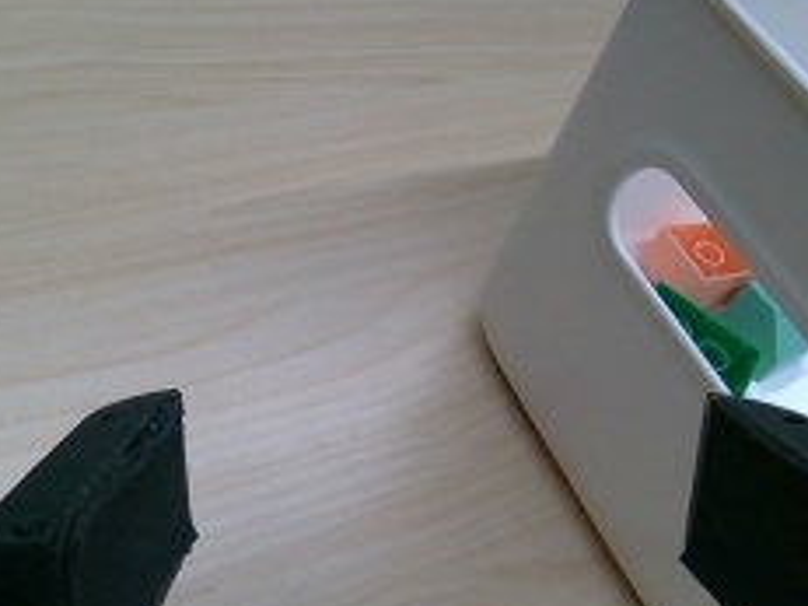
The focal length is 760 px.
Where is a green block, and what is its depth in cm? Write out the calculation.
Pixel: (750, 313)
Endpoints: (737, 295), (784, 365)
Size in the image = √((784 - 737)² + (365 - 295)²) = 84 px
Real size ≈ 3.4 cm
Depth = focal length · real size / size in the image = 760 · 3.4 / 84 = 30.8 cm
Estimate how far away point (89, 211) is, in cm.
27.5
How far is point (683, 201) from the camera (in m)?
0.31
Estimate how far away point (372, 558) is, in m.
0.23
